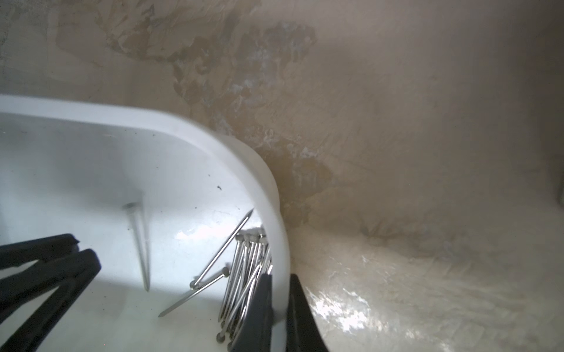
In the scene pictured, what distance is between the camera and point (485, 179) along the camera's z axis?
97 millimetres

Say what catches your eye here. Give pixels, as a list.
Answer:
- storage box (265, 179)

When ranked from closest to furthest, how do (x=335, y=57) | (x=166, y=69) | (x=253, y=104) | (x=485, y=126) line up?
(x=485, y=126)
(x=335, y=57)
(x=253, y=104)
(x=166, y=69)

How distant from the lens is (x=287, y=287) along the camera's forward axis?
7.4 centimetres

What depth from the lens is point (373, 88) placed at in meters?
0.115

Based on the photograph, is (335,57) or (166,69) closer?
(335,57)

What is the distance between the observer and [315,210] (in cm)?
13.2

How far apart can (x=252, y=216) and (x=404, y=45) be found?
130 mm

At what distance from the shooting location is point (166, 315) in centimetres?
14.9

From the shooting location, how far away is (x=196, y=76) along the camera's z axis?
0.169m

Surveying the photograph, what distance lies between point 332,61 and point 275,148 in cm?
6.3

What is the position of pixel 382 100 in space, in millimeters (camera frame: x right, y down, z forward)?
(60, -39, 113)

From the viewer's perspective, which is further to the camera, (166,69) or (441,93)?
(166,69)

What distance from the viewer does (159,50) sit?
0.609ft

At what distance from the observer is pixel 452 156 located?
0.102 m

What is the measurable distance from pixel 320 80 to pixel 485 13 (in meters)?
0.081

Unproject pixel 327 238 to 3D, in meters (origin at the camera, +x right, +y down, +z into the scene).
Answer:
(0.032, 0.039, 0.130)

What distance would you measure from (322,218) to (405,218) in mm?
47
